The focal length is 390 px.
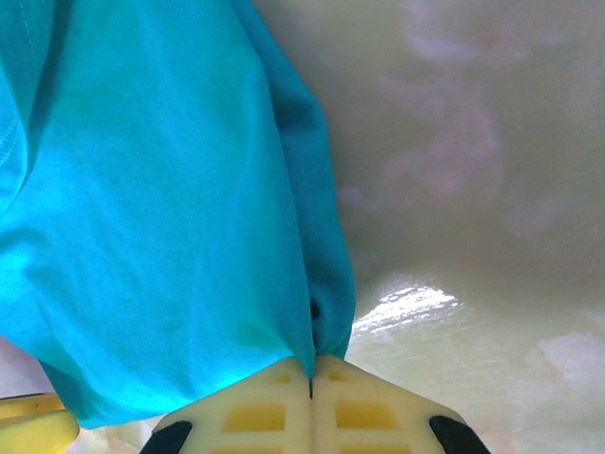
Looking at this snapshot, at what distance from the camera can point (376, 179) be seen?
109mm

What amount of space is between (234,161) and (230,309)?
0.165ft

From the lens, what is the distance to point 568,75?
82 millimetres

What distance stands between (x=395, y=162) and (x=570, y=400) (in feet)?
0.264

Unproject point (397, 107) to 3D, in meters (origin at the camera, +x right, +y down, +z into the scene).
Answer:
(0.025, -0.031, 0.100)

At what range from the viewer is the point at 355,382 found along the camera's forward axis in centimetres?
7.7

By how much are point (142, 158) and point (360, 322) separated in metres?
0.096

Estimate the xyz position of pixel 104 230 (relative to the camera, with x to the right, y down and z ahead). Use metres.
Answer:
(-0.083, 0.002, 0.161)

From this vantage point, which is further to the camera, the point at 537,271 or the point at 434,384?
the point at 434,384

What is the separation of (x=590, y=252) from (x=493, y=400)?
0.172ft

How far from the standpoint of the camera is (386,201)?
110 mm

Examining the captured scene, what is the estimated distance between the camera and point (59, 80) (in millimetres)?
145

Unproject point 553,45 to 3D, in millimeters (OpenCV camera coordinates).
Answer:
(54, -39, 82)

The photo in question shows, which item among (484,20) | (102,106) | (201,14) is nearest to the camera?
(484,20)

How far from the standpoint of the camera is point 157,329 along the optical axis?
164mm

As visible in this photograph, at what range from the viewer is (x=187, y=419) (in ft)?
0.212

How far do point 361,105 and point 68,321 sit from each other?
177 mm

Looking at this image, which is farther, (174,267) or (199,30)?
(174,267)

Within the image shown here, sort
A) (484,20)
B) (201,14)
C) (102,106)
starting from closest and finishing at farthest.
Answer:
(484,20) → (201,14) → (102,106)

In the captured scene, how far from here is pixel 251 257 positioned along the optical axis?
0.385 feet

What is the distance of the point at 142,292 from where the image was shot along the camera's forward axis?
0.162 meters

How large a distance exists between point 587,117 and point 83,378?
0.775 feet
